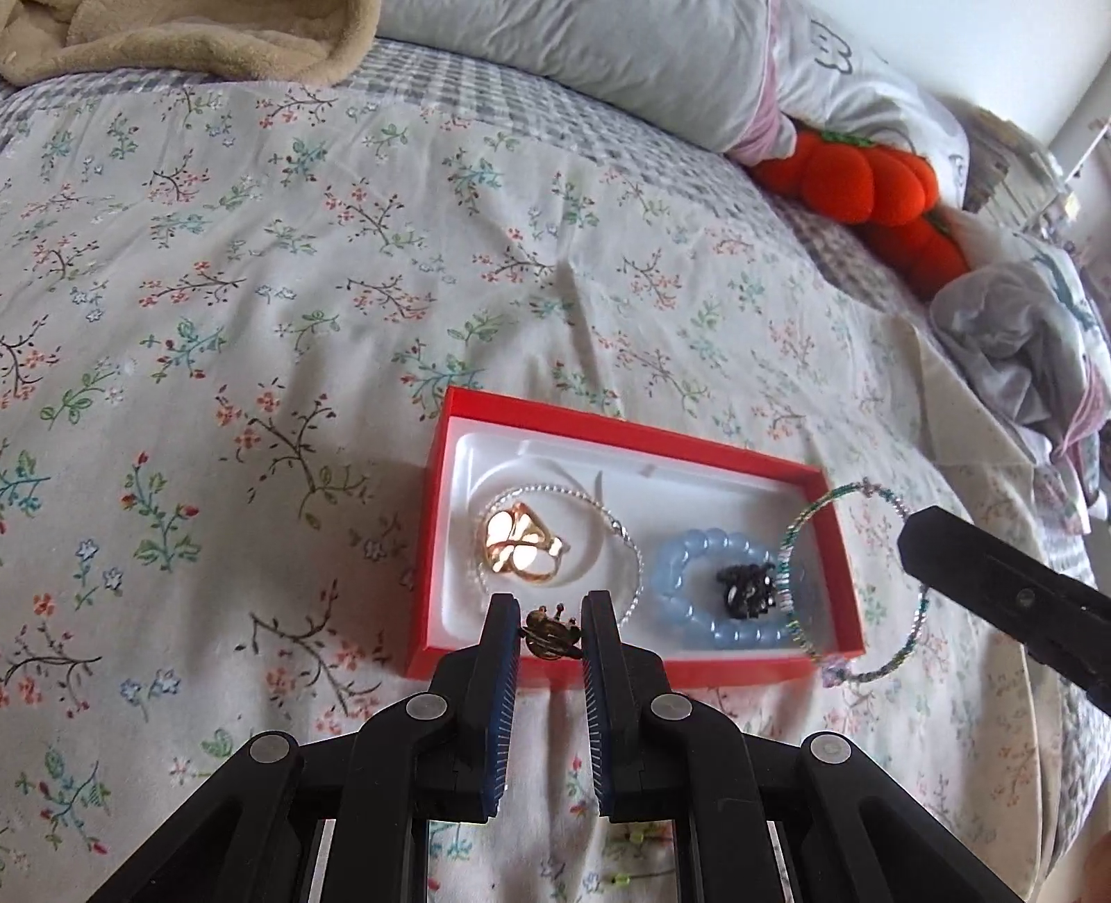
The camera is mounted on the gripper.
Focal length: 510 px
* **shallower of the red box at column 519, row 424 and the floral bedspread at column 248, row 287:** red box
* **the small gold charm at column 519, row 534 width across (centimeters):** 3
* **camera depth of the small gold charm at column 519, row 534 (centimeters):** 18
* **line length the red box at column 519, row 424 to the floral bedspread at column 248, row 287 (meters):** 0.18
